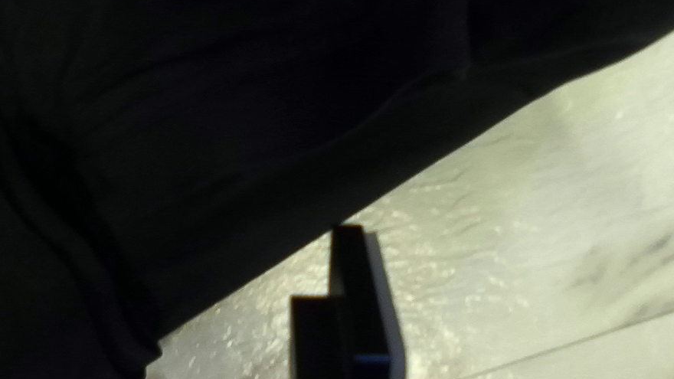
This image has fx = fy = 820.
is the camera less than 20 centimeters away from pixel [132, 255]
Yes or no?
No.
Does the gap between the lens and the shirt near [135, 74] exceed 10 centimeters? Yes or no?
Yes.
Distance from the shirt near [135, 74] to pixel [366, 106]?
7.3 centimeters.
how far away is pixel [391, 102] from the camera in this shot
24.3 centimeters.
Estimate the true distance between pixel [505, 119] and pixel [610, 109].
3.1 centimeters.
